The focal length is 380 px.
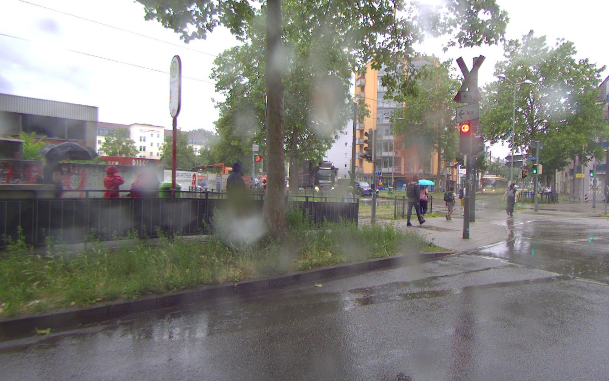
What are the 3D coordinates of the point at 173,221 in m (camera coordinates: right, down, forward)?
(-2.57, 0.58, 7.53)

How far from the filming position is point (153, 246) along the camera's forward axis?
6440mm

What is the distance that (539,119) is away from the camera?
39820mm

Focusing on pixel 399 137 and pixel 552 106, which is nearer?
pixel 552 106

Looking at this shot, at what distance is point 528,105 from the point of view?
124 feet

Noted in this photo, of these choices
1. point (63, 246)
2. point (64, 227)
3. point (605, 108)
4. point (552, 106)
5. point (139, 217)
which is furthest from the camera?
point (605, 108)

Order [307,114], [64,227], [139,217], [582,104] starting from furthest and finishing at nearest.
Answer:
[582,104], [307,114], [139,217], [64,227]

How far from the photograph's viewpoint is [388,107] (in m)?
66.0

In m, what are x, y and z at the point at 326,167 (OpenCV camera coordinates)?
(2.80, -2.69, 46.25)

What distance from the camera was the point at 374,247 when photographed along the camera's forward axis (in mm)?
7724

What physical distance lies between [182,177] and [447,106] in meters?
16.9

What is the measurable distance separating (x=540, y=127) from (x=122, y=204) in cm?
4215

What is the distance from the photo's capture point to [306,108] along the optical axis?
31.0 meters

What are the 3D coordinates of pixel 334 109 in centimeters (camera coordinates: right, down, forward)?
(254, -646, 3114)

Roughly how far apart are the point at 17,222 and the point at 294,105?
21.4 metres

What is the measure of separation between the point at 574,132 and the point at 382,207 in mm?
22939

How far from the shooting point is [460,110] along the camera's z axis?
34.4 ft

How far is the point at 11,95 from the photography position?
61.8 feet

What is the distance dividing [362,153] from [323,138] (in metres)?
27.7

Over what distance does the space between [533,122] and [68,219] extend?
4229 cm

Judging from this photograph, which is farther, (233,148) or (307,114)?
(233,148)

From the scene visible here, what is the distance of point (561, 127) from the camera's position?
33040mm

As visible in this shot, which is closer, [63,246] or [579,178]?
[63,246]
